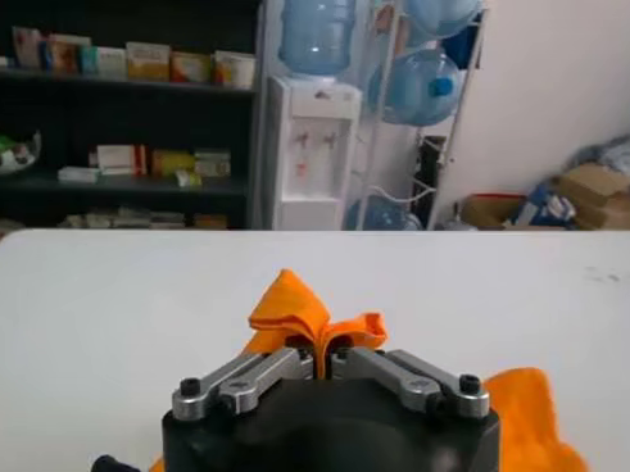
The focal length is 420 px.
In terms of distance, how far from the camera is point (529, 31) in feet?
6.442

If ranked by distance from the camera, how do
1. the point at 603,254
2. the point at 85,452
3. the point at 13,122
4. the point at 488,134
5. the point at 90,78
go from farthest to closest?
the point at 488,134
the point at 13,122
the point at 90,78
the point at 603,254
the point at 85,452

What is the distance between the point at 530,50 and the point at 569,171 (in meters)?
0.747

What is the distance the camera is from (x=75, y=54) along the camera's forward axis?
1503 mm

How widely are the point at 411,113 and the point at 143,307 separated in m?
1.376

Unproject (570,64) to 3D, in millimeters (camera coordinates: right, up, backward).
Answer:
(1238, 831, -2094)

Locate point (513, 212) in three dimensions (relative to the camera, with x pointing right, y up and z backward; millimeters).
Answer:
(1074, 128, -2327)

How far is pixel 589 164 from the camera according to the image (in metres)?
2.283

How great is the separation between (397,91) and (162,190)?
0.959 meters

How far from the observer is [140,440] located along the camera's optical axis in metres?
0.316

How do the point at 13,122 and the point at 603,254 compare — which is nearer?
the point at 603,254

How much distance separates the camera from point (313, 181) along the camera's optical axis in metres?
1.667

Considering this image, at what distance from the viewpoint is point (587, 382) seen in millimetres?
438

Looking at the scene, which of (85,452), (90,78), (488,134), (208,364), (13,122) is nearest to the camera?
(85,452)

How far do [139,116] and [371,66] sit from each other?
97.5 cm

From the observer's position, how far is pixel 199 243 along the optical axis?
1.944 feet

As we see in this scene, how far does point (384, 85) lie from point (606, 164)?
4.724 feet

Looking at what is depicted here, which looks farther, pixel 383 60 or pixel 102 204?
pixel 102 204

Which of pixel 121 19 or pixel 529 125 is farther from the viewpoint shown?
pixel 529 125

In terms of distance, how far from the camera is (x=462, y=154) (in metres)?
2.184

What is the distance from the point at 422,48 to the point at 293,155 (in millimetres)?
641

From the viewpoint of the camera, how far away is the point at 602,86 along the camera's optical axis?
2.196 m

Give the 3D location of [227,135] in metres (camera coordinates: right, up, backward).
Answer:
(-0.378, 0.432, -1.803)
